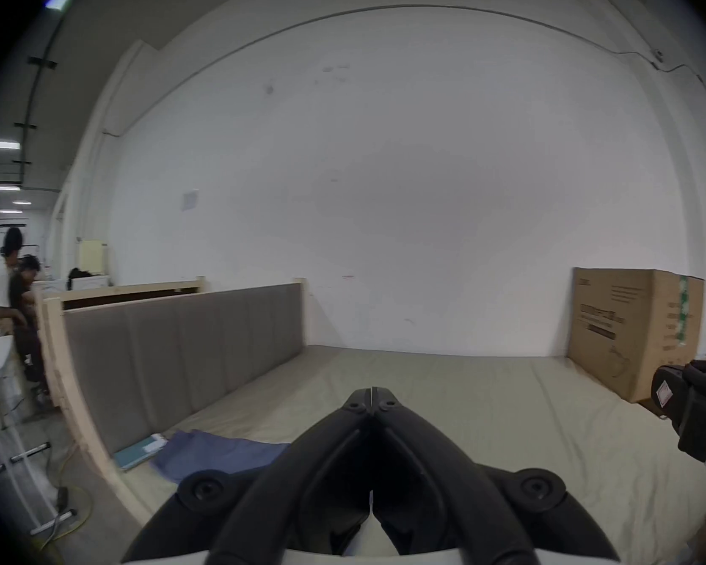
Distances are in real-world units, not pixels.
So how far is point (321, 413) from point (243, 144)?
Around 69.7 inches
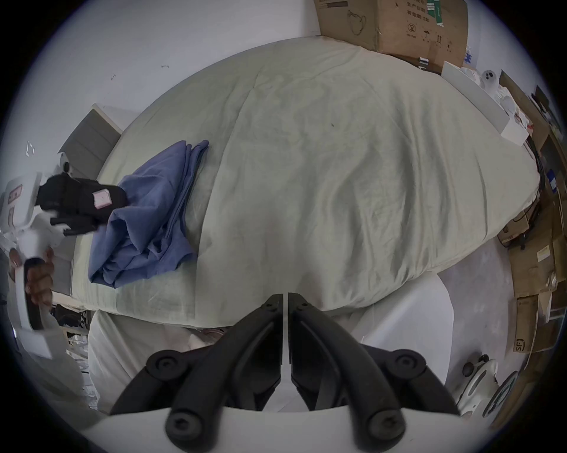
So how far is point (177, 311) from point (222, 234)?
Around 4.0 inches
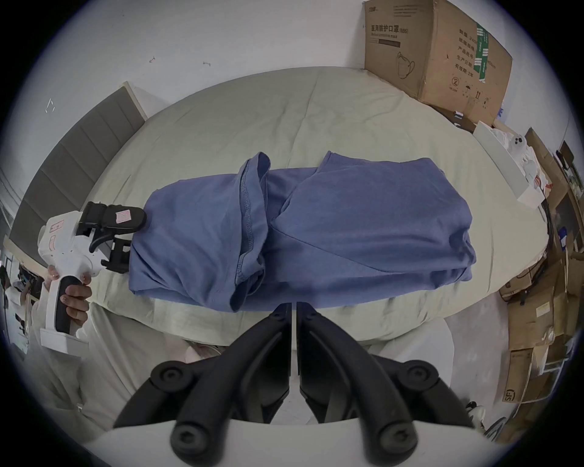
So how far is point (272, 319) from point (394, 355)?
Around 5.7 inches
